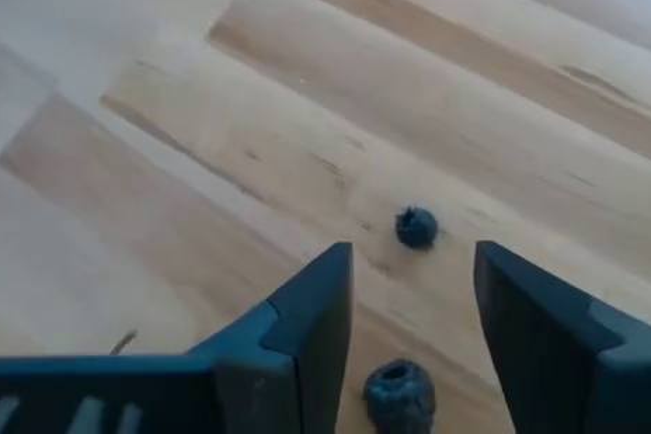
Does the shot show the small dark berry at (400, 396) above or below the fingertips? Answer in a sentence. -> The small dark berry at (400, 396) appears below the fingertips in the shot.
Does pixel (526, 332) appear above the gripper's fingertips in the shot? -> No.
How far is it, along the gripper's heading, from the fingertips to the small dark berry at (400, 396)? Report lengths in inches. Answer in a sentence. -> In the pointing direction, the distance still to close between the jaws and the small dark berry at (400, 396) is 0.4 in.
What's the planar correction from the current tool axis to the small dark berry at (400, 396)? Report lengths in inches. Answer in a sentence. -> Lining up the fingers on the small dark berry at (400, 396) means moving them 0.1 in left and 2.1 in down.
